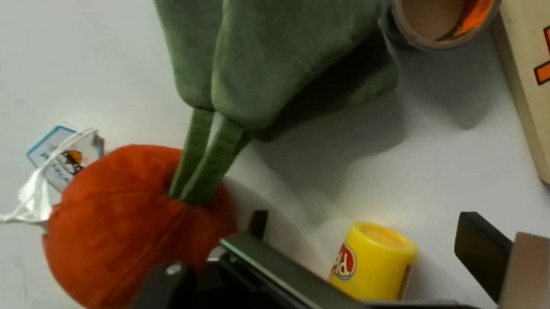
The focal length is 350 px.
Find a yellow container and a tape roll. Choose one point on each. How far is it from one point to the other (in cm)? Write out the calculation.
Yellow container: pixel (375, 258), depth ~ 17.3 cm
Tape roll: pixel (428, 25), depth ~ 16.8 cm
Offset in the image plane ~ 11.6 cm
Depth offset = 17.3 - 16.8 = 0.5 cm
Straight-line distance = sqrt(offset in the image plane**2 + depth offset**2) = sqrt(11.6**2 + 0.5**2) = 11.6 cm
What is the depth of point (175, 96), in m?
0.18
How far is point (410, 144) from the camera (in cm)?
19.1
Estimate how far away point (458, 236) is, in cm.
16.1
